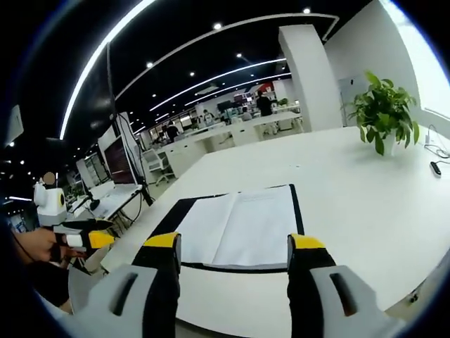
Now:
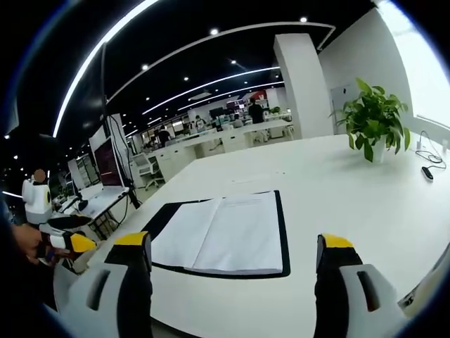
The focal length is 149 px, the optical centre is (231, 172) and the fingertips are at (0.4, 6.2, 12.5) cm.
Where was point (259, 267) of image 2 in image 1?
[278, 262]
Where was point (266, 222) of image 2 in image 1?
[283, 217]
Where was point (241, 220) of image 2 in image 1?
[258, 214]
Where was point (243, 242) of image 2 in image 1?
[261, 237]
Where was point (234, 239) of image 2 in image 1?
[252, 233]
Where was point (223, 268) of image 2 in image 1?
[242, 263]
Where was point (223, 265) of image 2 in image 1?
[242, 260]
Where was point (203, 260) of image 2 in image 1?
[222, 255]
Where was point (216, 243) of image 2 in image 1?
[235, 239]
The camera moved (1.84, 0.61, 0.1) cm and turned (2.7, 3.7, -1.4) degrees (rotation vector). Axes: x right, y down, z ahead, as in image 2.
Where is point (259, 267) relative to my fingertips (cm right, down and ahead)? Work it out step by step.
Same point in image 1: (278, 262)
Lens distortion: too large to triangulate
Depth ≈ 23.3 cm
Right of the camera ≈ 5.3 cm
Down from the camera ≈ 17.7 cm
Offset = (right, down, depth) - fingertips = (5.3, 17.7, 23.3) - (0.4, 6.2, 12.5) = (4.9, 11.5, 10.8) cm
Between the fingers? no
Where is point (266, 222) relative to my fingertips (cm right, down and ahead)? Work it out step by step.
Same point in image 1: (283, 217)
Lens distortion: small
Without the rotation = (283, 217) rotated by (-2.7, -3.7, 1.4) degrees = (272, 225)
Shift in x = 272 - 266 = 6 px, too small to triangulate
Depth ≈ 35.1 cm
Right of the camera ≈ 8.7 cm
Down from the camera ≈ 12.5 cm
Offset = (right, down, depth) - fingertips = (8.7, 12.5, 35.1) - (0.4, 6.2, 12.5) = (8.3, 6.3, 22.6) cm
Between the fingers? no
